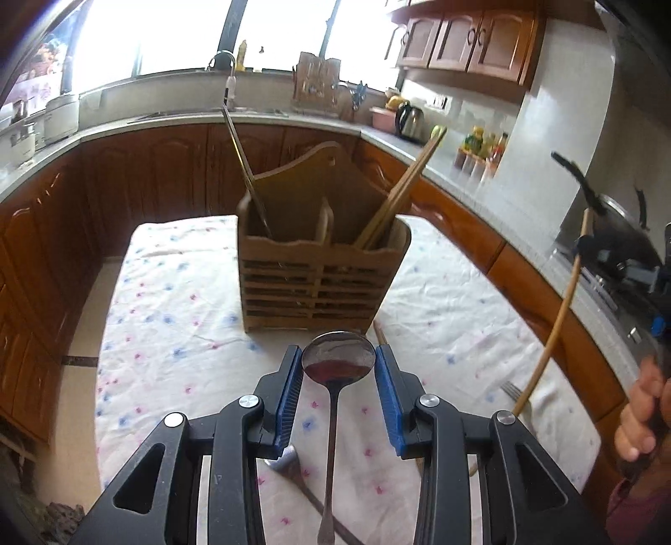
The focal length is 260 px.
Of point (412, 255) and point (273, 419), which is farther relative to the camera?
point (412, 255)

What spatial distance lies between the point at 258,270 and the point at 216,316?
98 millimetres

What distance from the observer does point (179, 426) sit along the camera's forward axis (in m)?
0.061

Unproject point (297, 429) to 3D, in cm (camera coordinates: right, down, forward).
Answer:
(-3.3, 11.4, 18.3)

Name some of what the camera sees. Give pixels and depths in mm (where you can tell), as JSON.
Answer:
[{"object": "cloth", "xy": [175, 335], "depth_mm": 215}, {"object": "metal spoon", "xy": [337, 361], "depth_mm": 118}, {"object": "wooden utensil holder", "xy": [321, 273], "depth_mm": 191}, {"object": "fork", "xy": [513, 390], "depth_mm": 251}, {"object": "pan", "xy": [617, 227]}]

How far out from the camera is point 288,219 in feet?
0.595

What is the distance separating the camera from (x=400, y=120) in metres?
1.135

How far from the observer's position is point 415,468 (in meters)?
0.171

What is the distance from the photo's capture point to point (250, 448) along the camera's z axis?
61 millimetres

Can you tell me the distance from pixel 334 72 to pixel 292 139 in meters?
0.595

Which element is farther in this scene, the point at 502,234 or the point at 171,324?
the point at 502,234

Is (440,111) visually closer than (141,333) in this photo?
No

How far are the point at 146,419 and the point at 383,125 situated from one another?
62.84 inches

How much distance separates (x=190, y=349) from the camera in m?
0.209

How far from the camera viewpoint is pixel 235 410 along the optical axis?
2.81 inches

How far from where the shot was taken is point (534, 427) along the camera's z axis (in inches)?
8.33

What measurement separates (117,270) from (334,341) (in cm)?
143.0

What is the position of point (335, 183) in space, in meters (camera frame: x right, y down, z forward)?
(-0.002, -0.073, 0.173)
